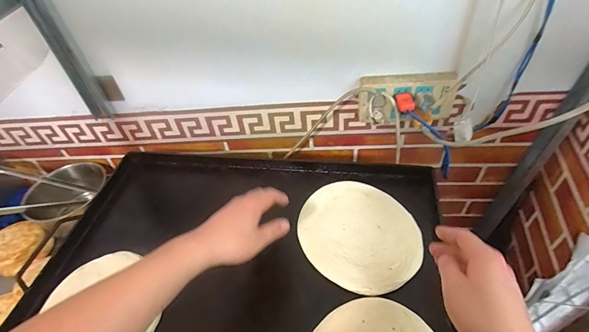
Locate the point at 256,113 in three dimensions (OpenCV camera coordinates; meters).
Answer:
(-0.088, -0.121, 0.767)

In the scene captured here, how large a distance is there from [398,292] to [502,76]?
1.600 feet

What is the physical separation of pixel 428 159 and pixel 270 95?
0.41 m

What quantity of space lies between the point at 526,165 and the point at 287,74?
61.9 centimetres

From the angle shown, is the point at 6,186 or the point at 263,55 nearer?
the point at 263,55

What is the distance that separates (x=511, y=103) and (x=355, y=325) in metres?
0.58

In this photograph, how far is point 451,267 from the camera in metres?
0.36

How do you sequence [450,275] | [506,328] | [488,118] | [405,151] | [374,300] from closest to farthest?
1. [506,328]
2. [450,275]
3. [374,300]
4. [488,118]
5. [405,151]

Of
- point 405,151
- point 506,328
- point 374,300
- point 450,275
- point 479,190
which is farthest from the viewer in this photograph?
point 479,190

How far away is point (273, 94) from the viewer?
0.81 m

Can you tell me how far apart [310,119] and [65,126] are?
59.1 centimetres

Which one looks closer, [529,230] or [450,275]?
[450,275]

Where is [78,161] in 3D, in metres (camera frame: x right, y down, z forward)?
(-0.578, -0.012, 0.894)

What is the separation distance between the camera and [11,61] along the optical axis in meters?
0.54

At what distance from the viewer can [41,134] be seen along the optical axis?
0.83 metres

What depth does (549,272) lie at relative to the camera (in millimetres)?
741

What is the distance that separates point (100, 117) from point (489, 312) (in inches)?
32.67

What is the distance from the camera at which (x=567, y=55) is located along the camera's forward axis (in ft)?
2.17

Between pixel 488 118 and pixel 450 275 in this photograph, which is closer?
pixel 450 275

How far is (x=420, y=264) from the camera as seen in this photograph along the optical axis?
52.4 centimetres

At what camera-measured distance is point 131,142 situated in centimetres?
84.6

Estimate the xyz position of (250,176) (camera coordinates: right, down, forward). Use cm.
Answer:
(-9.5, 2.3, 72.7)

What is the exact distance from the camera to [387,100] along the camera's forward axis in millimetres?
679
